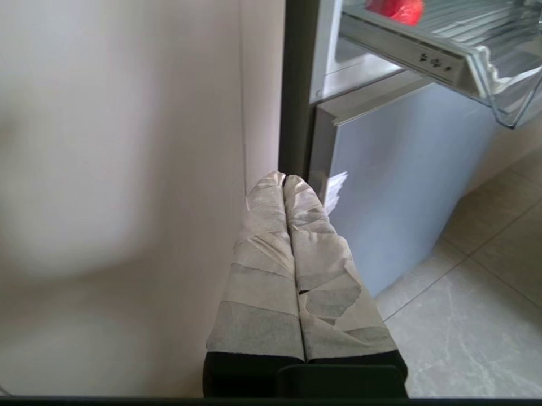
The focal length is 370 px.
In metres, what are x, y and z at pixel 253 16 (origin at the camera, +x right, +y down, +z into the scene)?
(-0.023, -0.219, 0.434)

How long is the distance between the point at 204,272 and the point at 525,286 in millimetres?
1126

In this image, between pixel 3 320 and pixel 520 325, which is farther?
pixel 520 325

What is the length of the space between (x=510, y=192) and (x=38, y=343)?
1679 mm

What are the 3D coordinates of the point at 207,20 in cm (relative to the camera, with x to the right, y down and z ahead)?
(-7.2, -20.1, 40.4)

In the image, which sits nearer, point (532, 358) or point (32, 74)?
point (32, 74)

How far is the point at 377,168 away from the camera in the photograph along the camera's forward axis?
0.671 m

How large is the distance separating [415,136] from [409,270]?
2.211ft

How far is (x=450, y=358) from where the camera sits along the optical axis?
1.086 metres

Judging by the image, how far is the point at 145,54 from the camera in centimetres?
38.4

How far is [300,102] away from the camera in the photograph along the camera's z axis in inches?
22.45

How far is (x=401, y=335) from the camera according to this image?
3.711 ft

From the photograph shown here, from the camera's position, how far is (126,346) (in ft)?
2.216

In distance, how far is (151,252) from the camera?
1.862 ft

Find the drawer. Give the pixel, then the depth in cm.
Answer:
(504, 85), 44.4 cm

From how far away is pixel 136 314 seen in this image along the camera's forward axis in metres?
0.639

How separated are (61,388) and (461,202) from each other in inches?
57.45

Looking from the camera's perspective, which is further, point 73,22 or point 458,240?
point 458,240
